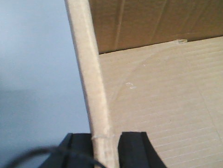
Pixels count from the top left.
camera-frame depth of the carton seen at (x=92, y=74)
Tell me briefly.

Somewhere near 10.7 cm.

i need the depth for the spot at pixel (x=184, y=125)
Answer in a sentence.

I'd say 30.3 cm.

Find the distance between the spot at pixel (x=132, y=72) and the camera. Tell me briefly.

Depth: 32.9 cm.

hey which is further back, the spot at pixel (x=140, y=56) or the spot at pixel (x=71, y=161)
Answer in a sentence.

The farther one is the spot at pixel (x=140, y=56).

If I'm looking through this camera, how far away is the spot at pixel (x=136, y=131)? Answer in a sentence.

It's 29.9 cm away.

